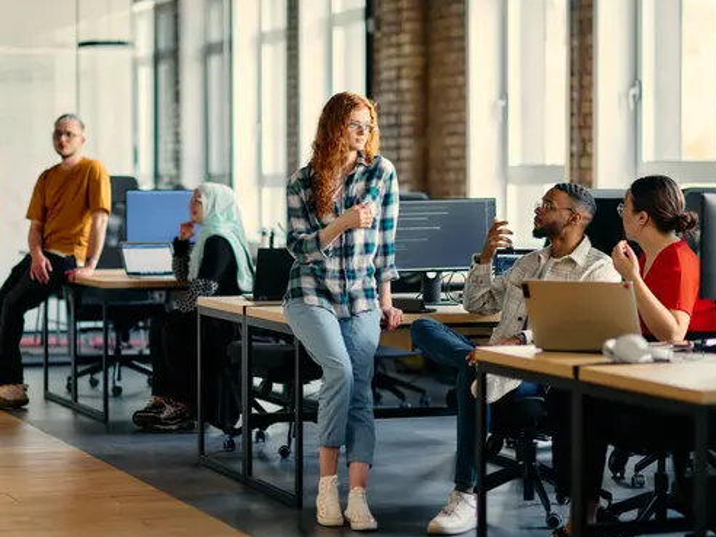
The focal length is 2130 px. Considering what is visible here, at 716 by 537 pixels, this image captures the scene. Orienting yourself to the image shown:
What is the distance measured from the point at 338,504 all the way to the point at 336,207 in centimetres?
101

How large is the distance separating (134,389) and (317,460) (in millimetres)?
3686

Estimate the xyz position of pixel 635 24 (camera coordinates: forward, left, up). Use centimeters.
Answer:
(1137, -148, 130)

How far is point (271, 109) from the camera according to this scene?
57.8ft

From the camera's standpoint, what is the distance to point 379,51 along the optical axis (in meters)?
14.7

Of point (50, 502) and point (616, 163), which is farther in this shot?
point (616, 163)

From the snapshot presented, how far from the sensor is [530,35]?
512 inches

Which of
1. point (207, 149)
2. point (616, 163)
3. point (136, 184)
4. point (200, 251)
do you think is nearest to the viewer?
point (200, 251)

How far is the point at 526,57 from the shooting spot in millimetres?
13051

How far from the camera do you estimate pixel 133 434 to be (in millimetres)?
10036

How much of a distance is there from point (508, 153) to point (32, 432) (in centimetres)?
436

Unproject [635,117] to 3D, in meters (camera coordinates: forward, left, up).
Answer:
(11.42, -1.48, 0.81)

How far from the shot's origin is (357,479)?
7099 millimetres

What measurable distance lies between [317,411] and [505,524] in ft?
3.26

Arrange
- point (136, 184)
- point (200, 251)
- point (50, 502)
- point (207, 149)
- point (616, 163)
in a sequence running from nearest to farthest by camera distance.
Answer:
point (50, 502) < point (200, 251) < point (616, 163) < point (136, 184) < point (207, 149)

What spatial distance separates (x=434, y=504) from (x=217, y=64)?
10.0 metres

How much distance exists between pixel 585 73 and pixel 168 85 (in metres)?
5.90

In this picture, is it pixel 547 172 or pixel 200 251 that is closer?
pixel 200 251

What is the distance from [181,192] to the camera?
10905 millimetres

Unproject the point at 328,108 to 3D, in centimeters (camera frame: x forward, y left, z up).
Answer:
(701, 10, 53)

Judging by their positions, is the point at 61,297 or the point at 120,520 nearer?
the point at 120,520

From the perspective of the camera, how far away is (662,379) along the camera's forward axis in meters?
4.88

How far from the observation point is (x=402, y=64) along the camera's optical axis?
14263mm
